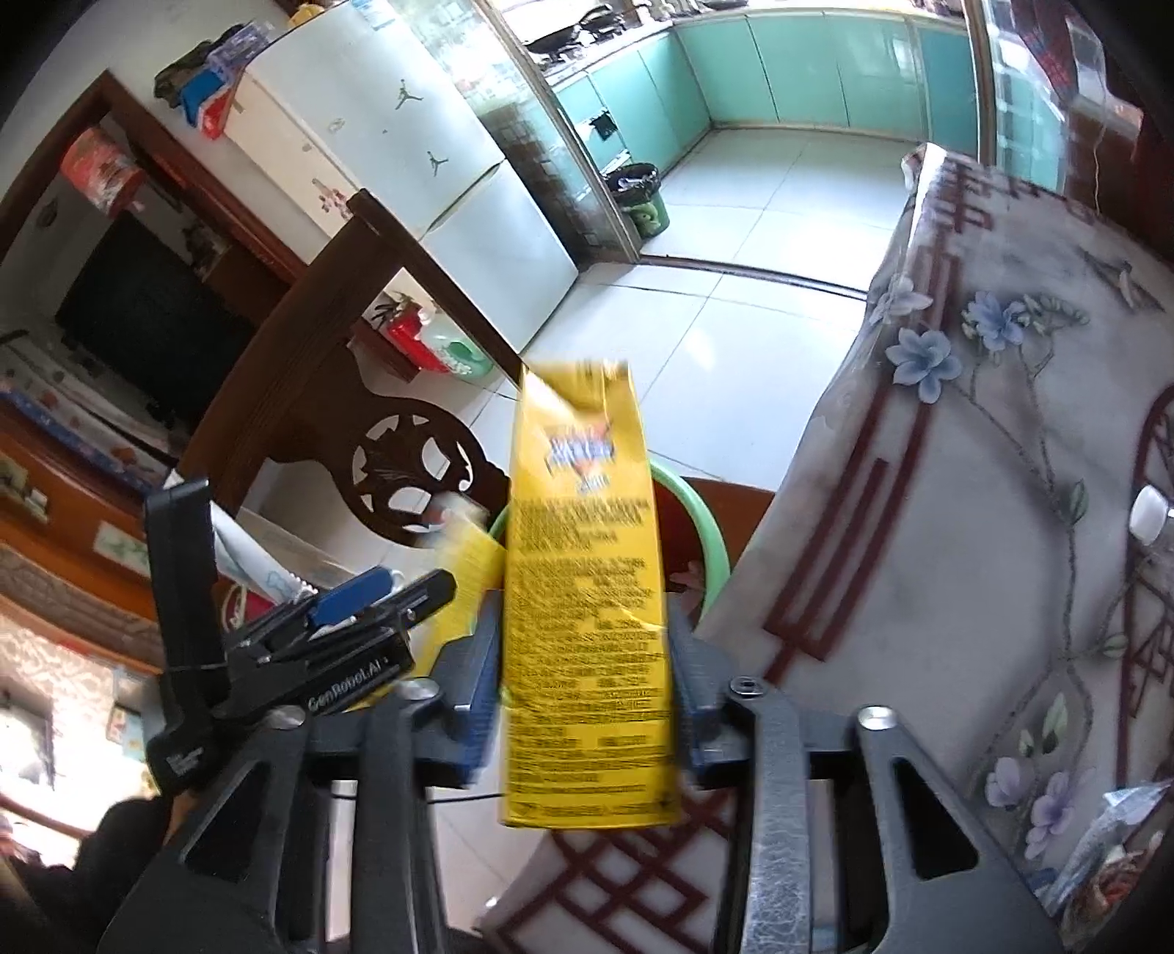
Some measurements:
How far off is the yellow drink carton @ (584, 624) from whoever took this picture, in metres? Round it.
Close to 0.10 metres.
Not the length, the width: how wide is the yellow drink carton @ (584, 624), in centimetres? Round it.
About 4 centimetres across.
